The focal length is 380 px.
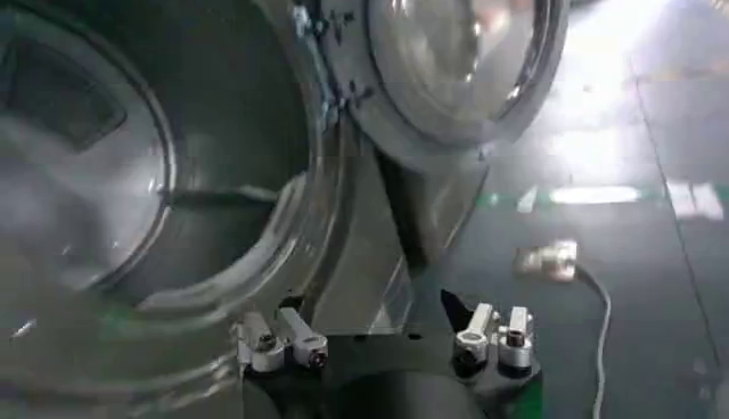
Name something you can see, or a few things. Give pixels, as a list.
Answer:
- cable (606, 313)

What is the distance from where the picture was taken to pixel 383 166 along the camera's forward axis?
78.2cm
